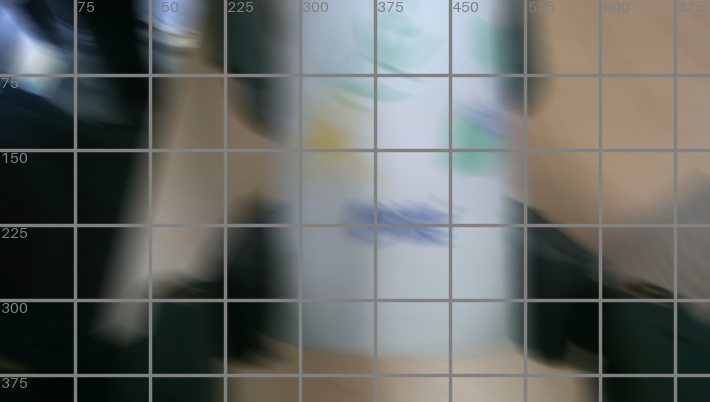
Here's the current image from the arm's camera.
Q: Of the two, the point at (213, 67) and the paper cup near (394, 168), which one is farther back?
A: The point at (213, 67).
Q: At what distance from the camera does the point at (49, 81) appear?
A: 1026 millimeters.
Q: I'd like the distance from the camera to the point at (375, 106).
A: 68 millimeters.
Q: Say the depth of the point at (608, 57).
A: 278 millimeters.
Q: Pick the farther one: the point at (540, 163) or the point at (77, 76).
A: The point at (77, 76).
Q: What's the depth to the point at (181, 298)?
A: 65 millimeters.
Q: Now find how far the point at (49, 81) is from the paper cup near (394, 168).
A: 1339 millimeters.
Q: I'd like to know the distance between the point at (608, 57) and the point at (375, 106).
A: 299 millimeters.
